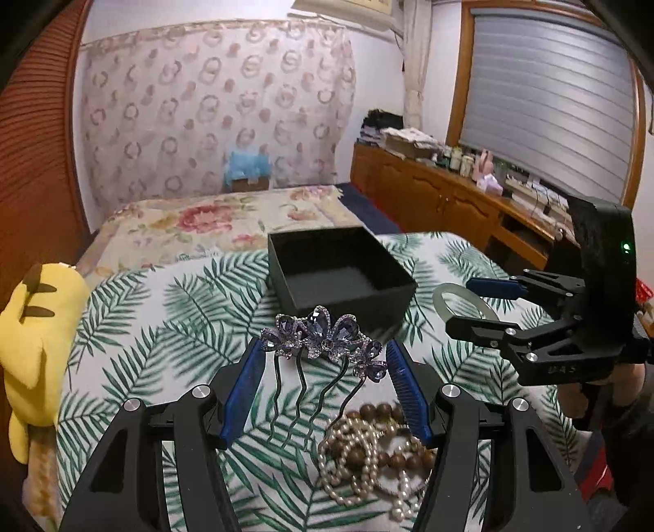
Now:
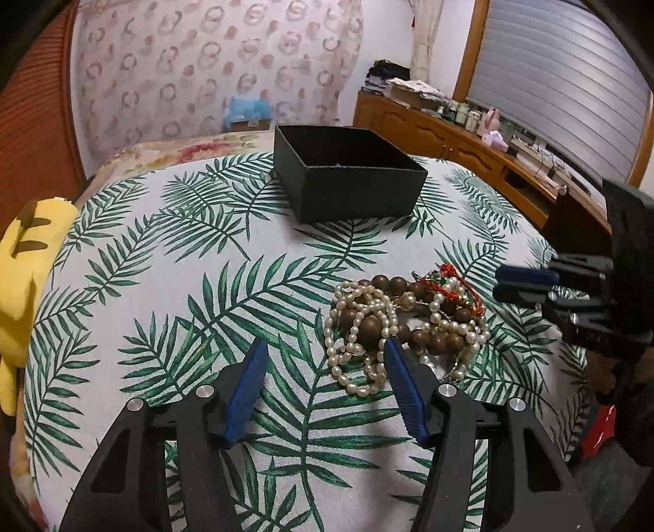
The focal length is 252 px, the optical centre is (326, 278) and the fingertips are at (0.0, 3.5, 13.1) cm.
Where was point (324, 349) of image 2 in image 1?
[318, 471]
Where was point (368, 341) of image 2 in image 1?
[354, 466]
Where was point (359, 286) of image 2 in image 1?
[347, 420]
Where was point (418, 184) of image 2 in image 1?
[409, 297]
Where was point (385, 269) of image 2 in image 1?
[374, 391]
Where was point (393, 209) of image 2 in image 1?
[384, 321]
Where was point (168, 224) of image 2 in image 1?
[173, 341]
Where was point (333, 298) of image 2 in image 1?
[325, 428]
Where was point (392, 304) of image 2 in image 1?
[376, 433]
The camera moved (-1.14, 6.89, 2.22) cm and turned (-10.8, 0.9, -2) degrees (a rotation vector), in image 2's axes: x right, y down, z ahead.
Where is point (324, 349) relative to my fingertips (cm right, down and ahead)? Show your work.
In image 1: (318, 471)
Lens distortion: too large to triangulate
Depth by eye: about 14.7 cm
Right of the camera: about -0.1 cm
Down from the camera: about 4.3 cm
Offset = (right, down, depth) - fingertips = (-0.1, 4.3, 14.7) - (0.0, 3.5, 13.1) = (-0.1, 0.8, 1.6) cm
Is that point where the fingertips would close? maybe
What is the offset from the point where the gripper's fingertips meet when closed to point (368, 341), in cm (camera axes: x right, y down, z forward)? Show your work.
In image 1: (354, 466)
Lens distortion: too large to triangulate
Depth by eye: about 14.3 cm
Right of the camera: about 2.5 cm
Down from the camera: about 3.7 cm
Offset = (right, down, depth) - fingertips = (2.5, 3.7, 14.3) - (0.0, 3.5, 13.1) = (2.5, 0.2, 1.2) cm
Is that point where the fingertips would close? maybe
